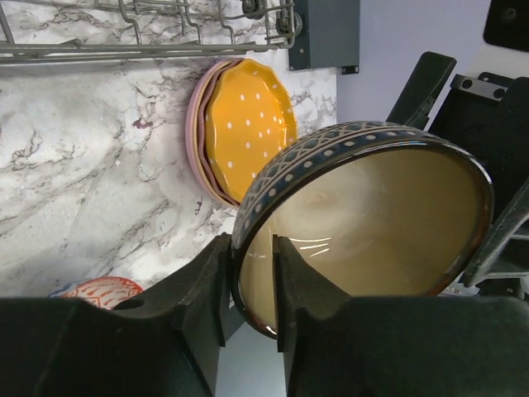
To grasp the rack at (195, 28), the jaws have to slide left.
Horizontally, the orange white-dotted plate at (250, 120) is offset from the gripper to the left.
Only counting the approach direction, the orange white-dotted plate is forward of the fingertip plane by 279 mm.
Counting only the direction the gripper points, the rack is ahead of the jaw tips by 330 mm.
